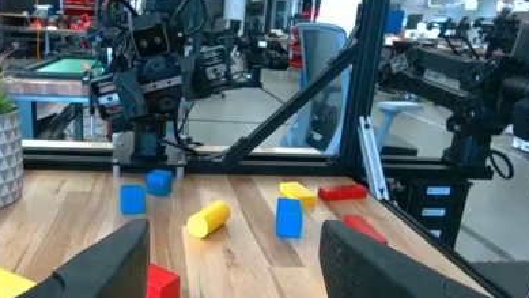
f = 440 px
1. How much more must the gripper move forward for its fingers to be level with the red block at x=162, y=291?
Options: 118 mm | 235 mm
235 mm
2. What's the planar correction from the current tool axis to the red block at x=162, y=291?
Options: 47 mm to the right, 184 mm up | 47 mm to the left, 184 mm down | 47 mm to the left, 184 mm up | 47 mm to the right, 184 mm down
47 mm to the left, 184 mm down
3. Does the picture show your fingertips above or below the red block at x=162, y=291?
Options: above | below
above
